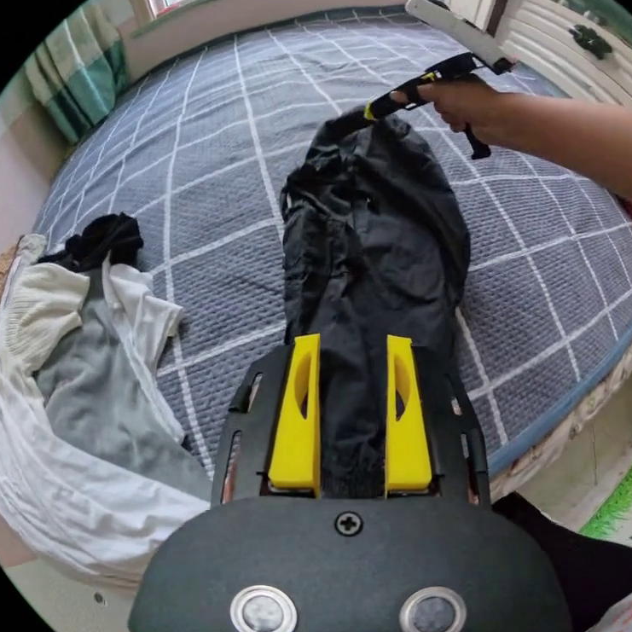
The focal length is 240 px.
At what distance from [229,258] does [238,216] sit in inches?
2.92

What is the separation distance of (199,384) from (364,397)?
0.208 meters

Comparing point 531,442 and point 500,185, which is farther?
point 500,185

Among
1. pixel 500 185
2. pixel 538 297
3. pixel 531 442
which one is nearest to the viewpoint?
pixel 531 442

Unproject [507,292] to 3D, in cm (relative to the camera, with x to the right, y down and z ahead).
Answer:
(27.8, -4.1, 27.9)

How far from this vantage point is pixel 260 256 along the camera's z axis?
0.325 m

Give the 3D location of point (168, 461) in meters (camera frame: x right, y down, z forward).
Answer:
(-0.189, 0.170, 0.232)

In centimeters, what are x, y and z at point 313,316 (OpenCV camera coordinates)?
(-0.3, 0.1, 26.3)

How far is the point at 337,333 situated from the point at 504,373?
233mm

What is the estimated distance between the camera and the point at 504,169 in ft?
1.122

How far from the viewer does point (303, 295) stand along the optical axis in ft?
0.867

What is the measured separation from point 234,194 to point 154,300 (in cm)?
20.8

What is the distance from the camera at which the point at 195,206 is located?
1.212 ft

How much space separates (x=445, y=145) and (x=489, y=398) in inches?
18.66

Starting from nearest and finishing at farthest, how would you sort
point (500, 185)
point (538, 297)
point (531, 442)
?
point (531, 442) → point (538, 297) → point (500, 185)

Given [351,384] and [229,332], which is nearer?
[351,384]

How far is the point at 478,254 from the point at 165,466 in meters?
0.517

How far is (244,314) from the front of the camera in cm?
30.3

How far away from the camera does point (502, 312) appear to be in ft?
0.892

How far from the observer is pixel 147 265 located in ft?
1.130

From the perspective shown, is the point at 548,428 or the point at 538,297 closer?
the point at 548,428

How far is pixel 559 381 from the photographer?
0.749ft

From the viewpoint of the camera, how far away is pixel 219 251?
1.110 feet
